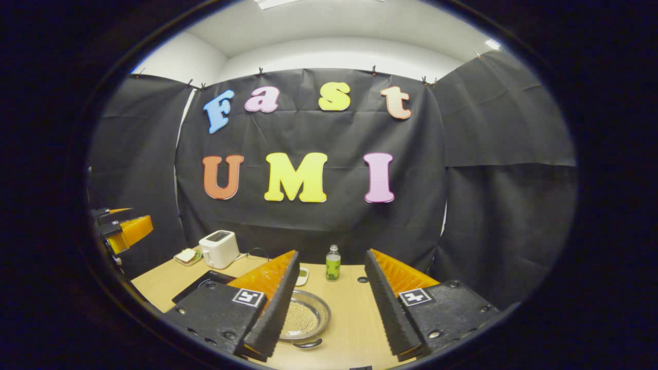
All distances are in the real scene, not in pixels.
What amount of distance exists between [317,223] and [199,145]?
1041 mm

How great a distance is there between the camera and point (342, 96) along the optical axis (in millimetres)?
894

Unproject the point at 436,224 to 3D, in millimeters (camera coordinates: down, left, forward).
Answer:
(259, -677, 877)

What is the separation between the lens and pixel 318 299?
18.79 inches

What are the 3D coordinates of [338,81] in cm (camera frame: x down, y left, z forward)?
(-81.3, -5.2, 87.8)

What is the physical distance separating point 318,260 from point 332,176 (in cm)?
58.4

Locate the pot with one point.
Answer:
(304, 320)

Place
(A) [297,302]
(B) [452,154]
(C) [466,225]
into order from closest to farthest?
(A) [297,302]
(C) [466,225]
(B) [452,154]

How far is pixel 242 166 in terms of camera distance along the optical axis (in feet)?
2.893

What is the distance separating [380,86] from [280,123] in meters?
0.734

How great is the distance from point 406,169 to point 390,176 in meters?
0.115

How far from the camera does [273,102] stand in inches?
34.61

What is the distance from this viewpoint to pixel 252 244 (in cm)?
90.0

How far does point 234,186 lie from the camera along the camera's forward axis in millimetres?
880

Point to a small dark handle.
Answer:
(307, 345)

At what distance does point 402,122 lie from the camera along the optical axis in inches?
34.95

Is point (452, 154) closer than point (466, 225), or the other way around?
point (466, 225)

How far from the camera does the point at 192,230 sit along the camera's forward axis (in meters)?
0.855
